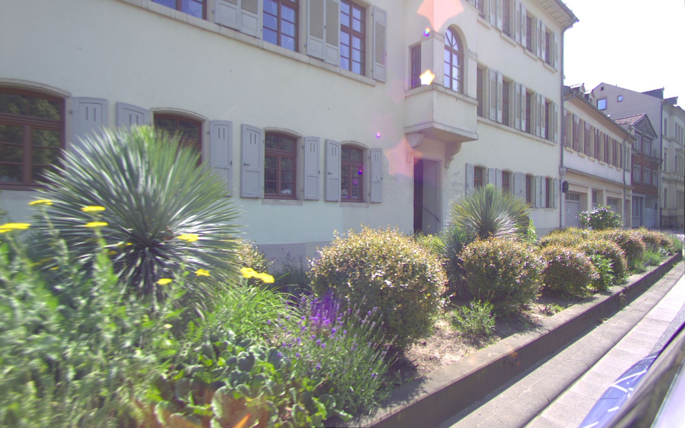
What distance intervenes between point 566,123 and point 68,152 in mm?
20992

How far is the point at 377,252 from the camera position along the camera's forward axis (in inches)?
387

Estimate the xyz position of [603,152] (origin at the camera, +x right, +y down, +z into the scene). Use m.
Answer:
(17.67, -3.65, 23.61)

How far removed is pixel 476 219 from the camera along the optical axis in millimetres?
5763

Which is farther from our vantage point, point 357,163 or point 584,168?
point 584,168

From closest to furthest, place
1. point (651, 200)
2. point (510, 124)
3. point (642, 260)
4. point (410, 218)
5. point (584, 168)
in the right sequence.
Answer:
point (642, 260) < point (410, 218) < point (510, 124) < point (584, 168) < point (651, 200)

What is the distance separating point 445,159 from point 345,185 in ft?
14.3

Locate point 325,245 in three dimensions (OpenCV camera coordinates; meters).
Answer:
(-0.30, 0.84, 8.65)

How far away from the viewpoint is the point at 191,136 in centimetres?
686

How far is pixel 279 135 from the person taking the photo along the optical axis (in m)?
8.08

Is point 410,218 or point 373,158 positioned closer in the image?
point 373,158

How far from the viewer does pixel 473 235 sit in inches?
208

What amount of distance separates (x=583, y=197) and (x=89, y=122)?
25.0 meters

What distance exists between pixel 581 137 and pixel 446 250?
67.7 feet

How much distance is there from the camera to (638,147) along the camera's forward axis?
3278cm

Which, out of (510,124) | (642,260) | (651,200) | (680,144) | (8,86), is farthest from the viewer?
(680,144)

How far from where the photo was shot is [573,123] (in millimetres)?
19704

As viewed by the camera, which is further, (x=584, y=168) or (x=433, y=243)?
(x=584, y=168)

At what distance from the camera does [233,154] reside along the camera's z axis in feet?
23.7

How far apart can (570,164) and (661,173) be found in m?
30.6

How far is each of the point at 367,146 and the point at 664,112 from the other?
47259 mm

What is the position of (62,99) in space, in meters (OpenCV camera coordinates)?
(-4.36, -1.68, 5.61)

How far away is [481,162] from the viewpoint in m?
13.4
